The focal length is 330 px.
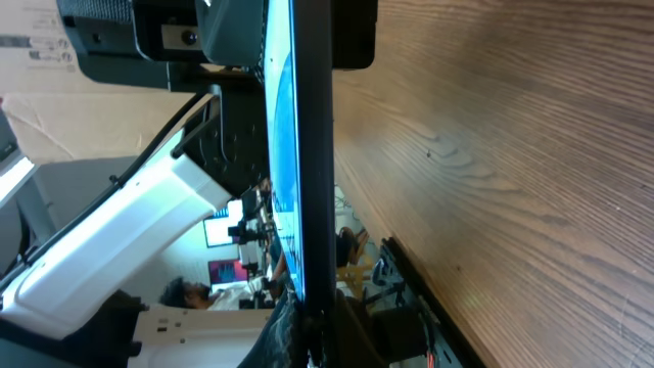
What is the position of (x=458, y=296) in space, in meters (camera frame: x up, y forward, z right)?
(-0.138, 0.399, 0.162)

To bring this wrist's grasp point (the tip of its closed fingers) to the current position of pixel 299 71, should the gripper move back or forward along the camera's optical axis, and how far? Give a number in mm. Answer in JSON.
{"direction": "back", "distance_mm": 36}

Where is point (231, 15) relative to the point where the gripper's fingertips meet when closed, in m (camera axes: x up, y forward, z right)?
(0.088, 0.011, -0.030)

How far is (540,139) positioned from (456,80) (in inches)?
5.05

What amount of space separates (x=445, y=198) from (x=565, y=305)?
16.9 cm

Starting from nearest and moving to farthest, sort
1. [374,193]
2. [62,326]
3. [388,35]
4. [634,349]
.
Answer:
[634,349] → [62,326] → [388,35] → [374,193]

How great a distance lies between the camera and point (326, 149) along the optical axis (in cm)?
6.3

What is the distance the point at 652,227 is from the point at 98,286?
0.39 meters

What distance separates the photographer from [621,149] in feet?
0.72

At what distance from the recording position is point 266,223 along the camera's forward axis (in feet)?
9.03

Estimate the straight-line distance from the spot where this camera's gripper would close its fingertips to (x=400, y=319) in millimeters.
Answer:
360

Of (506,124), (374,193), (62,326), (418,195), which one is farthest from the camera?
(374,193)

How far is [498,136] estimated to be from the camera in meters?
0.32

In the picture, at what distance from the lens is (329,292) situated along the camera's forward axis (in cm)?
7.5

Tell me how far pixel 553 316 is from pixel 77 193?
4.38 metres

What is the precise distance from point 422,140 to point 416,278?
0.648ft

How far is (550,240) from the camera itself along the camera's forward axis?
27.4 centimetres

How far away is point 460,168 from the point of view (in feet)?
1.23

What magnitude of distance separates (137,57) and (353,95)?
0.52 metres

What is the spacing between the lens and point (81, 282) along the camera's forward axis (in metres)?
0.26

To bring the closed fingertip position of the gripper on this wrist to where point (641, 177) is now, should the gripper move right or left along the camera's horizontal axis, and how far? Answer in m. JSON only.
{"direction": "right", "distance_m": 0.203}

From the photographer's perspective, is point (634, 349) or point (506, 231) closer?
point (634, 349)

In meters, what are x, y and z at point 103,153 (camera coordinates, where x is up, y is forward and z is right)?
(0.065, 0.739, -0.495)

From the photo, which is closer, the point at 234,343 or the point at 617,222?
the point at 617,222

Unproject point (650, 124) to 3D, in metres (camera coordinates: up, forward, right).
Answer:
(0.036, 0.203, 0.201)

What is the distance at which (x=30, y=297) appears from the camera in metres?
0.24

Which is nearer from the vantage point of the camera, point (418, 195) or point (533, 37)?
point (533, 37)
